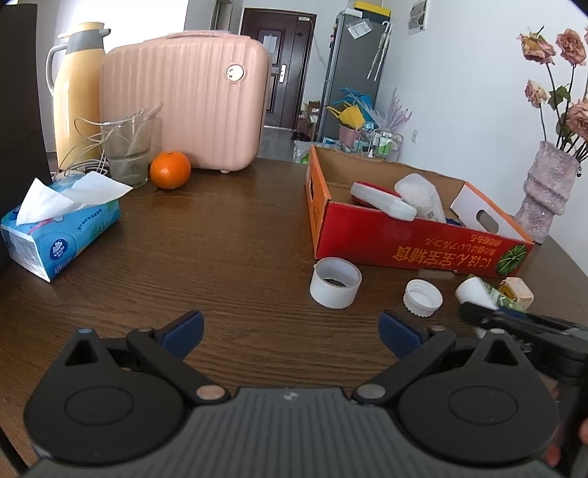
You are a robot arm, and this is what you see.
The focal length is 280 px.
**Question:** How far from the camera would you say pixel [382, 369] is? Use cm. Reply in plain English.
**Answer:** It's 19.0 cm away.

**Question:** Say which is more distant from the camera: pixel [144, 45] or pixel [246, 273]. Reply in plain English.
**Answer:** Looks like pixel [144, 45].

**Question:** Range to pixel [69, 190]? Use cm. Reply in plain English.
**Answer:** That's 23.3 cm.

